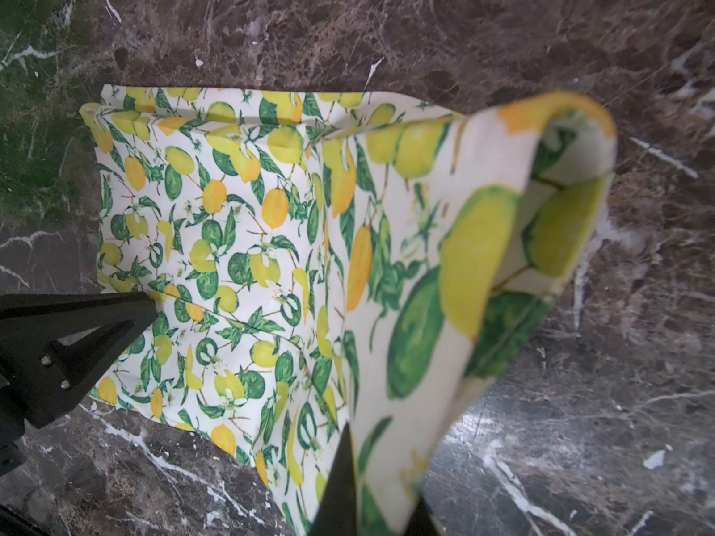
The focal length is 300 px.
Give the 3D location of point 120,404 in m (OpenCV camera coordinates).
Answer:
(-0.213, 0.116, 0.284)

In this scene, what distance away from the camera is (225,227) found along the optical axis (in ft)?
0.700

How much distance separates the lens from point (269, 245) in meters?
0.200

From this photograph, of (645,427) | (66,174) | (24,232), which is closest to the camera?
(645,427)

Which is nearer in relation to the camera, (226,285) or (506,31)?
(506,31)

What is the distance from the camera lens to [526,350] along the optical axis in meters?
0.155

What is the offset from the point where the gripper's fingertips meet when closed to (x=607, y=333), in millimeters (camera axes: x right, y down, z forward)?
(118, -20, 45)

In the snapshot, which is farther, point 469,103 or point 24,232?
point 24,232

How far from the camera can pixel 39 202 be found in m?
0.319

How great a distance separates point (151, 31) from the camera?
23.7 centimetres

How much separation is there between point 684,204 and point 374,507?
0.557ft

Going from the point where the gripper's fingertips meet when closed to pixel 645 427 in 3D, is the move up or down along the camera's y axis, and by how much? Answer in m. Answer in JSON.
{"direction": "down", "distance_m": 0.022}

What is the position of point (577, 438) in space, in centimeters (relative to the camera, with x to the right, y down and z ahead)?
(11.4, 8.3, 14.9)

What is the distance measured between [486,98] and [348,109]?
0.077 m

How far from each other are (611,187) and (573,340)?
7.1 cm

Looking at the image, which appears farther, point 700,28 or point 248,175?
point 248,175

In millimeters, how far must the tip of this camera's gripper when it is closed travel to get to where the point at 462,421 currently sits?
103

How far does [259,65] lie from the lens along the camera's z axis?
202mm

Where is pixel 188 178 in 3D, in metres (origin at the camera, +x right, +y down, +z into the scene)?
(-0.120, -0.060, 0.222)

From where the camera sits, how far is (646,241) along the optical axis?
0.130 m

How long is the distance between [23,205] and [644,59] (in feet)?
1.698

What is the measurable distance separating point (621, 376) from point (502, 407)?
58 millimetres

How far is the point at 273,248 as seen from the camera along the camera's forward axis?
7.82 inches

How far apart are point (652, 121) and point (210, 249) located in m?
0.258

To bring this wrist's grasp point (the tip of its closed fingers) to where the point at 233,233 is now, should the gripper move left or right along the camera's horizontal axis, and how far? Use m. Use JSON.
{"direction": "left", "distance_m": 0.088}

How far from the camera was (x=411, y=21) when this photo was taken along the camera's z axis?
0.162m

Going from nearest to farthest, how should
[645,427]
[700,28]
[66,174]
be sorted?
[700,28] → [645,427] → [66,174]
